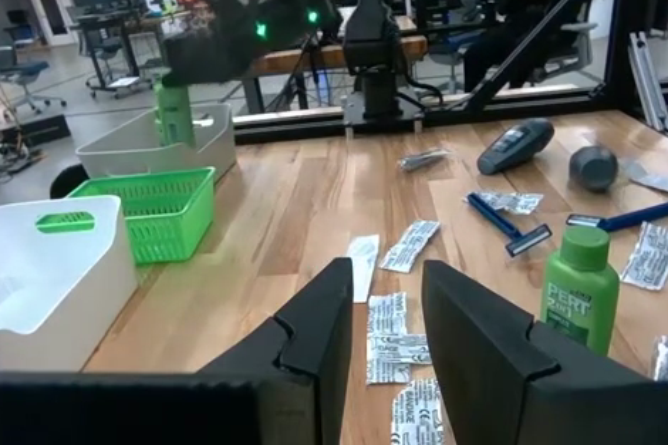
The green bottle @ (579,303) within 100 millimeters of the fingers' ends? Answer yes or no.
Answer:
no
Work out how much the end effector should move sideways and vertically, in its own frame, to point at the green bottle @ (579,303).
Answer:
right 113 millimeters, down 76 millimeters
